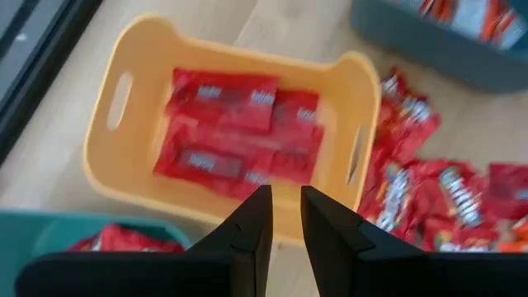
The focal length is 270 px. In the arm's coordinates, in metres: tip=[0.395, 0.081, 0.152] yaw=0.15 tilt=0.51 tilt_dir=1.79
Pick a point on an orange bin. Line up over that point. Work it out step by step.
Orange bin: at (153, 49)
Going straight down, the gripper lands at: (283, 195)
Error right in the picture ~ -0.111 m
Error up in the picture ~ 0.123 m
Picture right, in the arm's axes = (cos(yaw), sin(yaw)) = (cos(0.15), sin(0.15)) = (0.989, 0.149)
Picture up, in the arm's axes = (-sin(yaw), cos(yaw)) = (-0.149, 0.989)
Move = error right * picture right + error up * picture up = -0.111 * (0.989, 0.149) + 0.123 * (-0.149, 0.989) = (-0.128, 0.105) m
Goal = tip + move = (0.395, 0.081) + (-0.128, 0.105) = (0.267, 0.186) m
Distance to move = sqrt((-0.128)**2 + 0.105**2) = 0.166 m
Lined up before moving (within 0.02 m)? 0.166 >= 0.02, so no
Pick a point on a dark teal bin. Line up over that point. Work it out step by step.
Dark teal bin: at (490, 68)
Going straight down, the gripper lands at: (283, 195)
Error right in the picture ~ 0.168 m
Error up in the picture ~ 0.101 m
Picture right, in the arm's axes = (cos(yaw), sin(yaw)) = (cos(0.15), sin(0.15)) = (0.989, 0.149)
Picture up, in the arm's axes = (-sin(yaw), cos(yaw)) = (-0.149, 0.989)
Move = error right * picture right + error up * picture up = 0.168 * (0.989, 0.149) + 0.101 * (-0.149, 0.989) = (0.151, 0.125) m
Goal = tip + move = (0.395, 0.081) + (0.151, 0.125) = (0.546, 0.206) m
Distance to move = sqrt(0.151**2 + 0.125**2) = 0.196 m
Lined up before moving (within 0.02 m)? 0.196 >= 0.02, so no
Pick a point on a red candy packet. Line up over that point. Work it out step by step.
Red candy packet: at (226, 99)
Going straight down, the gripper lands at: (283, 195)
Error right in the picture ~ -0.054 m
Error up in the picture ~ 0.091 m
Picture right, in the arm's axes = (cos(yaw), sin(yaw)) = (cos(0.15), sin(0.15)) = (0.989, 0.149)
Picture up, in the arm's axes = (-sin(yaw), cos(yaw)) = (-0.149, 0.989)
Move = error right * picture right + error up * picture up = -0.054 * (0.989, 0.149) + 0.091 * (-0.149, 0.989) = (-0.067, 0.082) m
Goal = tip + move = (0.395, 0.081) + (-0.067, 0.082) = (0.328, 0.163) m
Distance to move = sqrt((-0.067)**2 + 0.082**2) = 0.106 m
Lined up before moving (within 0.02 m)? 0.106 >= 0.02, so no
